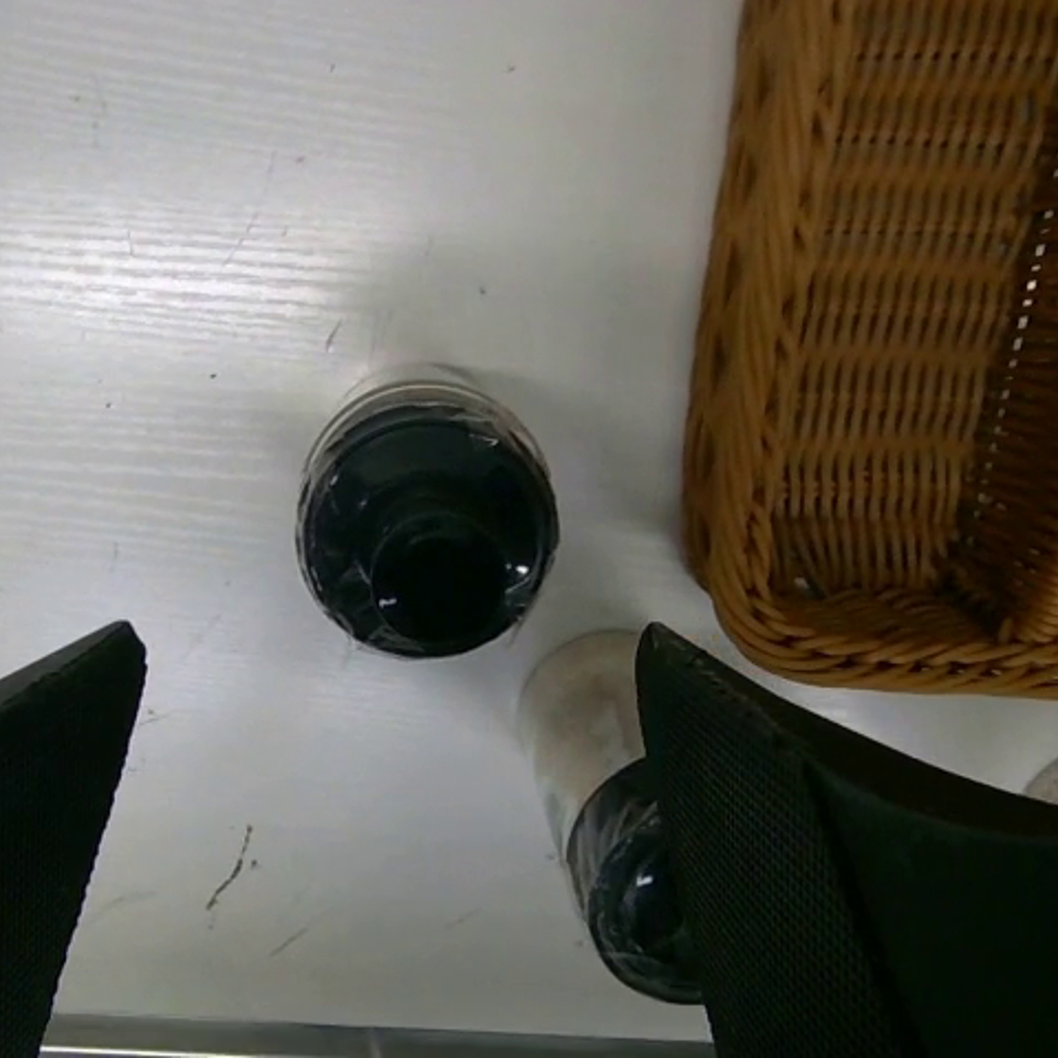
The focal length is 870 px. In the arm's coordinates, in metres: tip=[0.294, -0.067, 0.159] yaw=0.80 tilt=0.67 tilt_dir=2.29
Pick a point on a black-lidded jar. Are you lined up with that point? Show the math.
Black-lidded jar: at (426, 530)
Spot straight below the gripper: (382, 611)
Gap right in the picture ≈ 0.009 m
Gap up in the picture ≈ 0.015 m
Picture right, in the arm's axes = (cos(yaw), sin(yaw)) = (cos(0.80), sin(0.80)) = (0.697, 0.717)
Picture up, in the arm's axes = (-sin(yaw), cos(yaw)) = (-0.717, 0.697)
Move = gap right * picture right + gap up * picture up = 0.009 * (0.697, 0.717) + 0.015 * (-0.717, 0.697) = (-0.004, 0.017) m
Target = tip + move = (0.294, -0.067) + (-0.004, 0.017) = (0.290, -0.050) m
Distance to move = sqrt((-0.004)^2 + 0.017^2) = 0.017 m
Lined up (within 0.02 m)? 0.017 < 0.02, so yes
